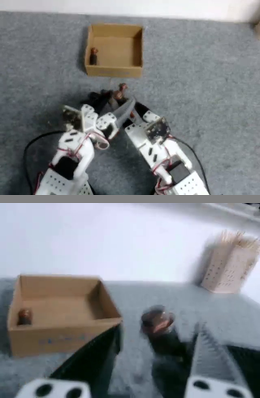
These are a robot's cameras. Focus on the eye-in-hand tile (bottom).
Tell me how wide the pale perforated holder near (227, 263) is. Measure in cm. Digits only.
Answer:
14.9
